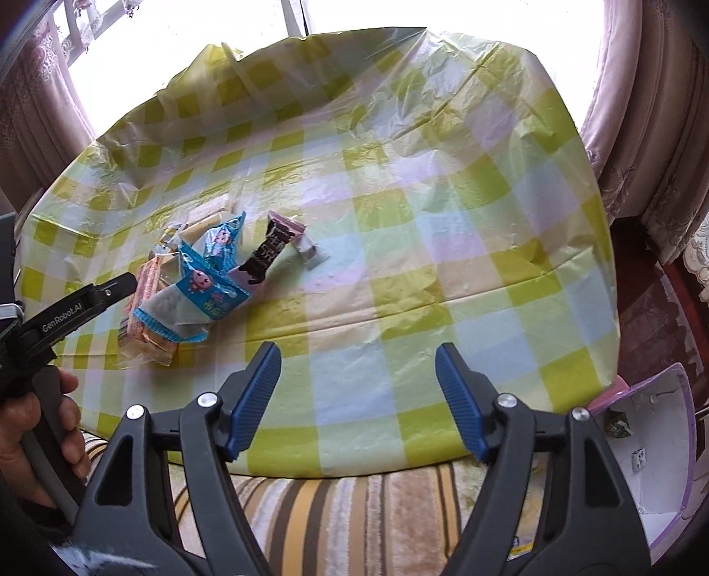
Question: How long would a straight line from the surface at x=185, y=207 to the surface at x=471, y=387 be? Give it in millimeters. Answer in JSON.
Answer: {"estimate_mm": 426}

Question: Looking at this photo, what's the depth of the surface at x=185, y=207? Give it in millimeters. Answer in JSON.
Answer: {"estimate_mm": 346}

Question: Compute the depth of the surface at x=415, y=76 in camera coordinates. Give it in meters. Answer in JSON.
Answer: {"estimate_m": 0.332}

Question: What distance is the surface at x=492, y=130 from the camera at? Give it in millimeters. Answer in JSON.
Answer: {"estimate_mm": 243}

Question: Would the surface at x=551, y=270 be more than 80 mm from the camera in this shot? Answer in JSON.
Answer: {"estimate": true}

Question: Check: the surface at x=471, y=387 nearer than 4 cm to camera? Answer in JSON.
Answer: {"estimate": false}

